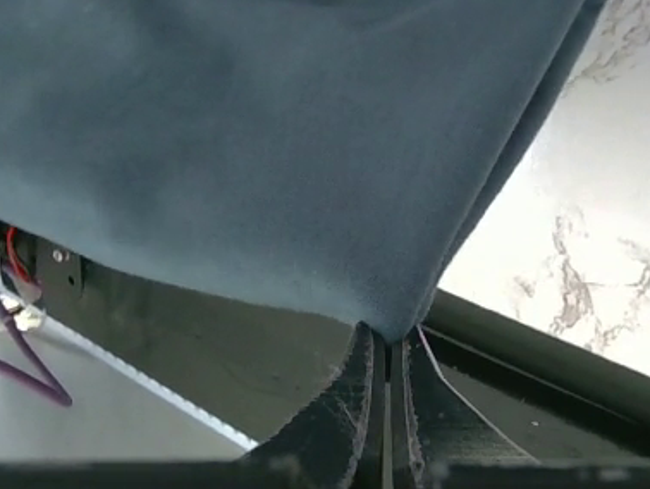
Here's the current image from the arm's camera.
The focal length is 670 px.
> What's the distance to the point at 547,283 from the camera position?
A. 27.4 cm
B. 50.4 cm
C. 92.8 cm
A.
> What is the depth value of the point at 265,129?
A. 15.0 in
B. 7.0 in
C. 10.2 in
B.
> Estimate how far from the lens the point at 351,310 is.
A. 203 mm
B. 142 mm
B.
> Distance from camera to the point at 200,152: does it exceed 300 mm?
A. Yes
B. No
B.
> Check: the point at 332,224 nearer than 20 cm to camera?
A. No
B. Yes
B.
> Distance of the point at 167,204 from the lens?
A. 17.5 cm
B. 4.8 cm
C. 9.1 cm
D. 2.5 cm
A.
